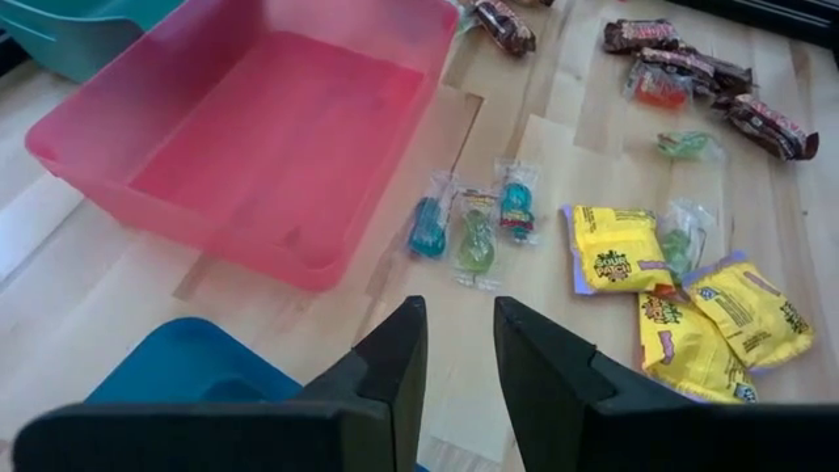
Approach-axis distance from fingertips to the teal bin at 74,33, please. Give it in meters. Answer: To be level with the teal bin at 74,33, the gripper must still advance 0.204 metres.
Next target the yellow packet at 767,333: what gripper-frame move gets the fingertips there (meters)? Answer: The move that takes the tool tip to the yellow packet at 767,333, in its own frame, is 0.215 metres to the right, 0.096 metres down and 0.142 metres forward.
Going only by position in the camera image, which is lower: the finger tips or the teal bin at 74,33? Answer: The finger tips are lower in the camera image.
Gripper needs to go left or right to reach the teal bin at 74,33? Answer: To bring the tool in line with the teal bin at 74,33, nudge it left.
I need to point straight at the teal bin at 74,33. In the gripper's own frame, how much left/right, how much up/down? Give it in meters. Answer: Aligning the claw with the teal bin at 74,33 in the tool frame takes 0.237 metres to the left and 0.088 metres up.
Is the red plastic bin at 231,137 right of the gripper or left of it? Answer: The lateral correction needed for the red plastic bin at 231,137 is to the left.
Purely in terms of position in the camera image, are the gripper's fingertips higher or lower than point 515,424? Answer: The gripper's fingertips are higher in the camera image.
